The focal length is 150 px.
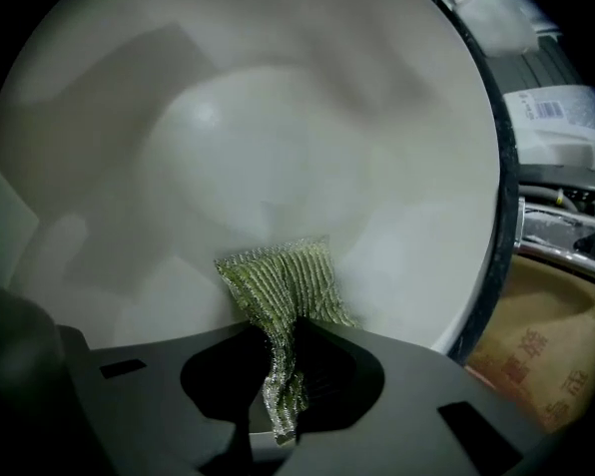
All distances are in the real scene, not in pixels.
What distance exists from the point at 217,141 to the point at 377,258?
144 mm

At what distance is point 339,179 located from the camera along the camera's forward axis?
10.9 cm

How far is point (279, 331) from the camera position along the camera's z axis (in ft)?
0.29

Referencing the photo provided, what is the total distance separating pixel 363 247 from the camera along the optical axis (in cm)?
11.2

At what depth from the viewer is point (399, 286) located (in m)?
0.11

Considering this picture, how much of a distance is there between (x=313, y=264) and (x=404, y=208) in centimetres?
8.8

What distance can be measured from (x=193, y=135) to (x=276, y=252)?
10.1 centimetres

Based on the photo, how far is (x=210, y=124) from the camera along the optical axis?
79 mm

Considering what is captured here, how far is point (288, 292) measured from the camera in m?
0.10

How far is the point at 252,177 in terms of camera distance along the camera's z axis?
0.310 ft

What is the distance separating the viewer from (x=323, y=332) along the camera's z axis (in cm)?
7.6

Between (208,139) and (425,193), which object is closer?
(208,139)

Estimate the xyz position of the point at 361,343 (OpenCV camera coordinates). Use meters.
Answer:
(0.032, 0.051, 0.062)

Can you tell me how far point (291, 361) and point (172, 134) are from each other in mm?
179

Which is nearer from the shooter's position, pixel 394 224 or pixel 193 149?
pixel 193 149

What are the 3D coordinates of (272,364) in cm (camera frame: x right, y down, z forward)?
(-1.7, 9.0, 8.7)

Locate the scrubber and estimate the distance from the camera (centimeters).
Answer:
(285, 287), 10.1 centimeters
